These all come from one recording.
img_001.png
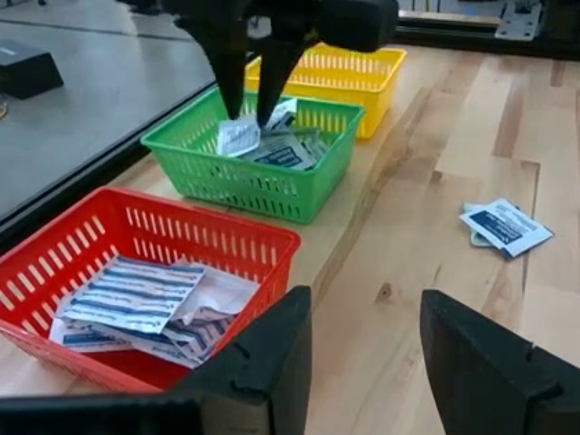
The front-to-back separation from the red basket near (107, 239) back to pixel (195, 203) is 6.8 cm.
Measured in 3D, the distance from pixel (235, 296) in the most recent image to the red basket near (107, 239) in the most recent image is 10.6 cm.
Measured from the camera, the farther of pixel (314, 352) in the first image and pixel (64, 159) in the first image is pixel (64, 159) in the first image.
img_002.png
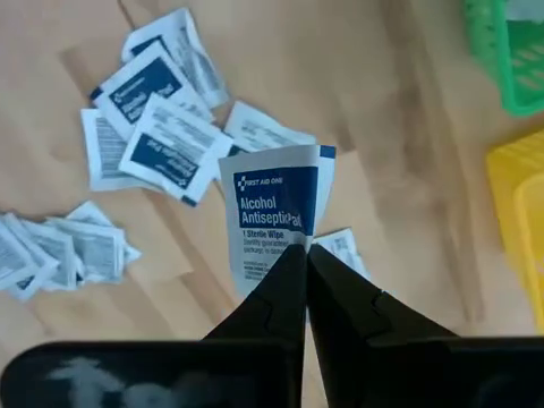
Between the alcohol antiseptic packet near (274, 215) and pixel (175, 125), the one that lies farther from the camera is pixel (175, 125).
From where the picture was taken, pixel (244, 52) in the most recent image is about 19.6 cm away.
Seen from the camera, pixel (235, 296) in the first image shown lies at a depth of 26.9 cm.
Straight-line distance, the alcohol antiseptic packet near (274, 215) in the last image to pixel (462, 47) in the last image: 15.3 cm.
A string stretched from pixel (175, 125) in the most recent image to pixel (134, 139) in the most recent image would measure 2.6 cm.
